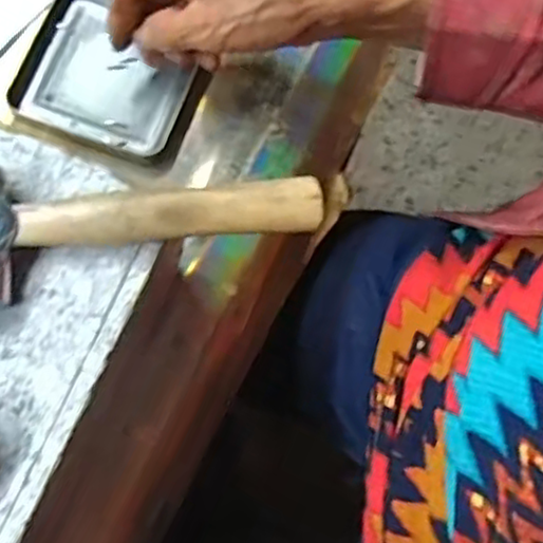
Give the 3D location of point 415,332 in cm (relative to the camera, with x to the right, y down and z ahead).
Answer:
(8.0, 3.4, 41.2)

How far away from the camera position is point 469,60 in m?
0.36

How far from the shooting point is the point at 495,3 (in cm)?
34.6

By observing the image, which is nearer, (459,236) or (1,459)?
(1,459)

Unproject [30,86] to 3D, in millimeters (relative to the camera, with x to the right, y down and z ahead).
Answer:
(-142, -109, 423)

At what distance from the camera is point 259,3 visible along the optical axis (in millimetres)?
345

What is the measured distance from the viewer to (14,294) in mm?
305

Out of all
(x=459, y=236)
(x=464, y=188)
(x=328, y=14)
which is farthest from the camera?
(x=464, y=188)

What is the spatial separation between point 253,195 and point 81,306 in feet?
0.29

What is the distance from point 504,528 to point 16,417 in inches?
7.62

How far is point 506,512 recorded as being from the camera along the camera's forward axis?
28.1cm

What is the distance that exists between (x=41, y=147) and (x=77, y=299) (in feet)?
0.25

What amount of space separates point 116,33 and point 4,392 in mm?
212

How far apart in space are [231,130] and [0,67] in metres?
0.14

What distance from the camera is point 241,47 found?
1.180ft

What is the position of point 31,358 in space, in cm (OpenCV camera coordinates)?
(-9.9, 3.6, 29.9)

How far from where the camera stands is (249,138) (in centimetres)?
42.3

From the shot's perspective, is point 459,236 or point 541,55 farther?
point 459,236

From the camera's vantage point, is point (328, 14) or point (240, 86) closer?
point (328, 14)

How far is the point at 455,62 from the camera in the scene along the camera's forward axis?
36.6 centimetres

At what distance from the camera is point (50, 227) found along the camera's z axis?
0.989ft

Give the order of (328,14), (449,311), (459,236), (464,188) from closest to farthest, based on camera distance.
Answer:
(328,14), (449,311), (459,236), (464,188)

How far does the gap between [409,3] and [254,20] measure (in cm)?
7.4
